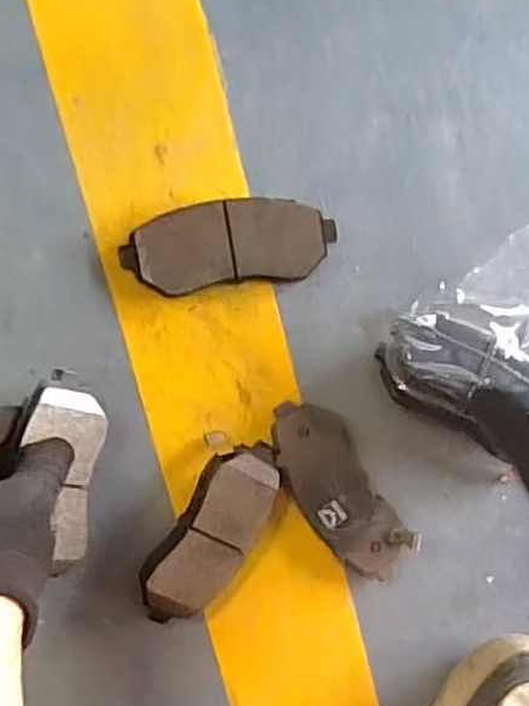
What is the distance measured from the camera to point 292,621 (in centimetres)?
47.6

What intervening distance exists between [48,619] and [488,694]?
0.952 feet

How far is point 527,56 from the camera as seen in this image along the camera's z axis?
502mm

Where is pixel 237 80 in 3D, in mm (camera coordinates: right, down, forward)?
(-13, -162, 499)

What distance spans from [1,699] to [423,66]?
17.20 inches

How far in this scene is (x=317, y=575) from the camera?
0.477 metres

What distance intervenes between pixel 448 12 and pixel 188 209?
0.207 meters

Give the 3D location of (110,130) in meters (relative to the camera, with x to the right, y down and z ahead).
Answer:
(-0.090, -0.129, 0.496)

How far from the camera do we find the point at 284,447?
1.555ft

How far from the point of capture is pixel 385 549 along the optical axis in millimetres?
469

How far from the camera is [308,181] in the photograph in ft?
1.630

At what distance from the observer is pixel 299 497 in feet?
1.551

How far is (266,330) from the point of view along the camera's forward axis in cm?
48.8

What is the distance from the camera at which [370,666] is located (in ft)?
1.563

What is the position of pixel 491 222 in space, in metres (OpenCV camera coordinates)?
(0.149, -0.082, 0.492)

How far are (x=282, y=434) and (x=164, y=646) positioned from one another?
16.4 centimetres

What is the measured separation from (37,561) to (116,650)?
0.143 meters

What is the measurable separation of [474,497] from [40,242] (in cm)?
32.1
